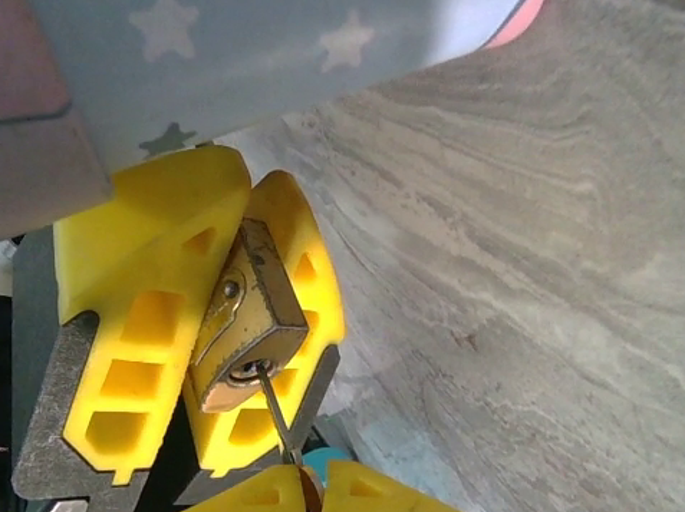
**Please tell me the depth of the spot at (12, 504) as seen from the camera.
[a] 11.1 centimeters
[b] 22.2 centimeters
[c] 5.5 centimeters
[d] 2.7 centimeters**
a

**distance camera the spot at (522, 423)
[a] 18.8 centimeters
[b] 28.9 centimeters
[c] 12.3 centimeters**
c

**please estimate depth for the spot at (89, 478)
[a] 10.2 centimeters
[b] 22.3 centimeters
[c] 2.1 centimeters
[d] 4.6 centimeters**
a

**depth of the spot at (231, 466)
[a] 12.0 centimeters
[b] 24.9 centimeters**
a

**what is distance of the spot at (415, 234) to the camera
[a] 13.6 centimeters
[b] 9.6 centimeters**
a

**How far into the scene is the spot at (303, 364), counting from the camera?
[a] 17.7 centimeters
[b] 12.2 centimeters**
b

